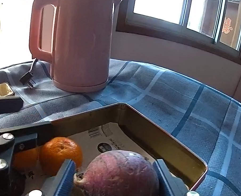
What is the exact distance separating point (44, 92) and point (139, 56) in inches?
38.77

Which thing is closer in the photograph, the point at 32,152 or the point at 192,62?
the point at 32,152

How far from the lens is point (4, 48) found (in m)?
0.879

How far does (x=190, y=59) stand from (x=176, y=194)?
1505 mm

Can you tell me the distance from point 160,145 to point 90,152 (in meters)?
0.090

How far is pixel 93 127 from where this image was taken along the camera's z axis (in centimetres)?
22.1

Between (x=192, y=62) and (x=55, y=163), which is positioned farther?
(x=192, y=62)

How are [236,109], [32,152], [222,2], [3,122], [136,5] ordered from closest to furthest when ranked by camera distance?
[32,152], [3,122], [236,109], [136,5], [222,2]

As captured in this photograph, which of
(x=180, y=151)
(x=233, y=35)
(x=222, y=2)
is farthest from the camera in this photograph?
(x=233, y=35)

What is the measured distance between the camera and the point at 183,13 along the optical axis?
3.996 ft

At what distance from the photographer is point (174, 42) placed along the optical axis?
48.95 inches

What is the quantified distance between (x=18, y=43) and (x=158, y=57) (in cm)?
104.6

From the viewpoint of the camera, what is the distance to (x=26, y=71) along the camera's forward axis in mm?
361

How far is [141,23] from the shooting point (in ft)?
3.715

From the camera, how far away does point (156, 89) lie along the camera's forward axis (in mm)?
353

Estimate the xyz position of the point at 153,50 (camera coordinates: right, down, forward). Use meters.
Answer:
(0.256, -0.372, 1.215)

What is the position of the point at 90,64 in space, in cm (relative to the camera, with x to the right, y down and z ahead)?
(-6.2, -7.1, 33.5)

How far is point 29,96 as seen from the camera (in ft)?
0.960

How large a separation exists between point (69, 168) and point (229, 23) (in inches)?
86.19

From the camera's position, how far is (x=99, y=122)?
0.223 meters

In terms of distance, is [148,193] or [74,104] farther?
[74,104]

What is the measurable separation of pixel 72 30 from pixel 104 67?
4.32 inches

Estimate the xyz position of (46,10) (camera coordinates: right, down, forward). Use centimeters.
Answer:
(-43.4, -54.4, 81.4)
